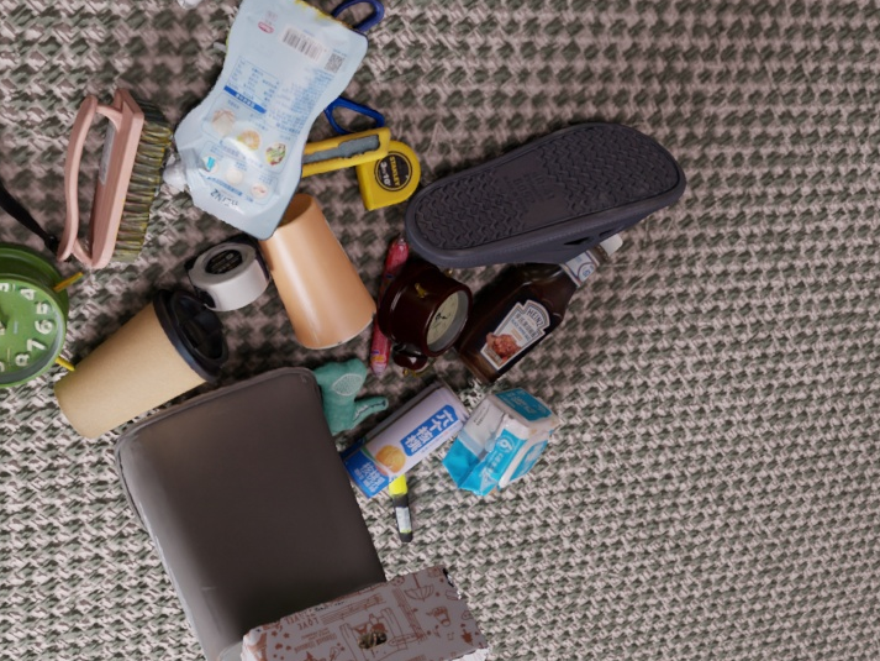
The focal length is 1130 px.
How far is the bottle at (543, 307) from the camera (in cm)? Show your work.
Opposite edges: (468, 369), (620, 234)
Physical span across the line of sight ≈ 20.0 cm
Span in pixels = √((620 − 468)² + (369 − 234)²) = 203 px
Depth = focal length × physical span / span in pixels = 1130 × 20.0 / 203 = 111.3 cm
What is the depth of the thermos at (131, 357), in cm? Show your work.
Opposite edges: (77, 433), (213, 310)
Physical span across the line of sight ≈ 15.8 cm
Span in pixels = √((213 − 77)² + (433 − 310)²) = 183 px
Depth = focal length × physical span / span in pixels = 1130 × 15.8 / 183 = 97.6 cm
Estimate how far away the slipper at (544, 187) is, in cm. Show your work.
Opposite edges: (417, 253), (667, 149)
Physical span across the line of sight ≈ 24.9 cm
Span in pixels = √((667 − 417)² + (253 − 149)²) = 271 px
Depth = focal length × physical span / span in pixels = 1130 × 24.9 / 271 = 103.8 cm
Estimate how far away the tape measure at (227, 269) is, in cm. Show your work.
Opposite edges: (193, 287), (261, 255)
Physical span across the line of sight ≈ 6.5 cm
Span in pixels = √((261 − 193)² + (287 − 255)²) = 75 px
Depth = focal length × physical span / span in pixels = 1130 × 6.5 / 75 = 97.9 cm
